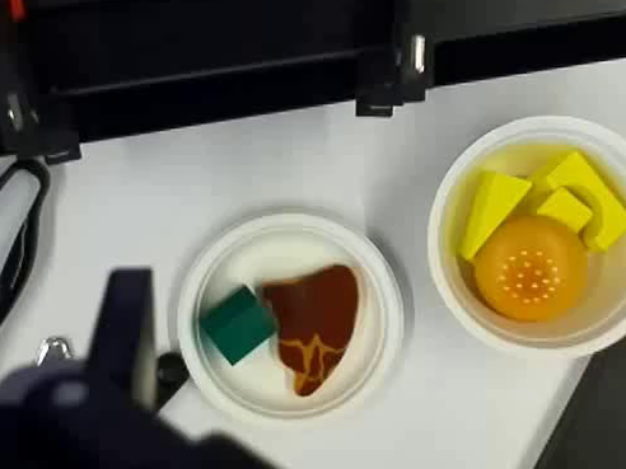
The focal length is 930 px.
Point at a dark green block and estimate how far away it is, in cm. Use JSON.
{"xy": [238, 324], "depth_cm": 61.6}
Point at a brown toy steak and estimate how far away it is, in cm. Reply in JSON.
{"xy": [317, 324], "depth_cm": 63.6}
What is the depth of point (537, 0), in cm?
57.1
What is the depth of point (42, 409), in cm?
11.2
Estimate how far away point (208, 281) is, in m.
0.64
